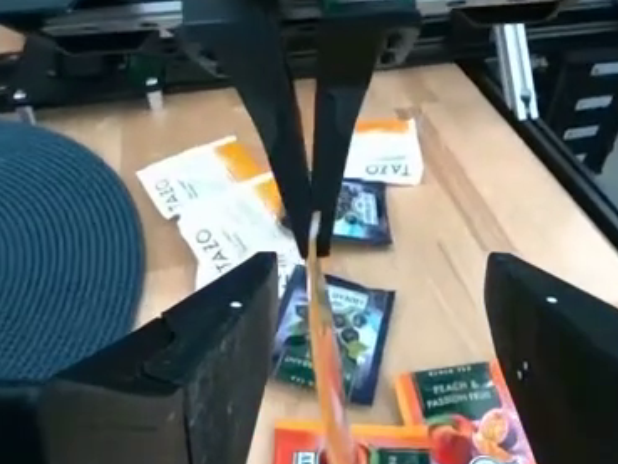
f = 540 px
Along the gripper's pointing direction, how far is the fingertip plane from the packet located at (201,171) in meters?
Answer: Approx. 0.290m.
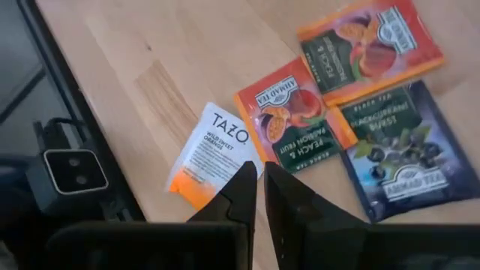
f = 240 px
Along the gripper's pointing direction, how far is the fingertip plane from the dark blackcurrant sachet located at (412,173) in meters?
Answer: Approx. 0.035m.
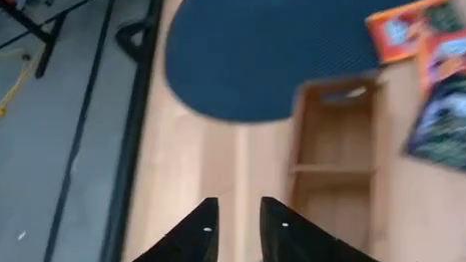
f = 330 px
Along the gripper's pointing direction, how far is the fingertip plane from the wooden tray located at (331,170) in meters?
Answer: Approx. 0.152m.
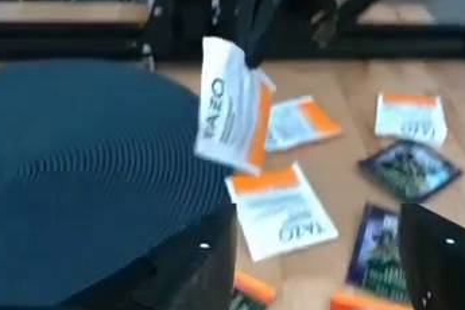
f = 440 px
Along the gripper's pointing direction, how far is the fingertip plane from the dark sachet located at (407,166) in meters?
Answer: Approx. 0.264m.
